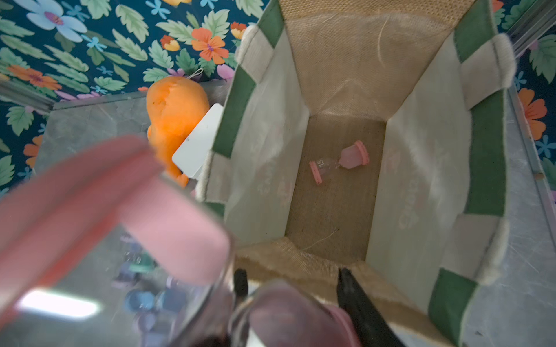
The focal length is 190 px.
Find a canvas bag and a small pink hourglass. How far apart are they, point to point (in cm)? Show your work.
Canvas bag: at (392, 74), depth ≈ 25.1 cm
Small pink hourglass: at (354, 156), depth ≈ 34.3 cm
Difference in the image plane ≈ 9.4 cm
Depth difference = 34.3 − 25.1 = 9.2 cm
Total distance = √(difference in the image plane² + depth difference²) = √(9.4² + 9.2²) = 13.2 cm
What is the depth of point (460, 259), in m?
0.13
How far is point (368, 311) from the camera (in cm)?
6.9
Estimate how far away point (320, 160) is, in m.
0.37
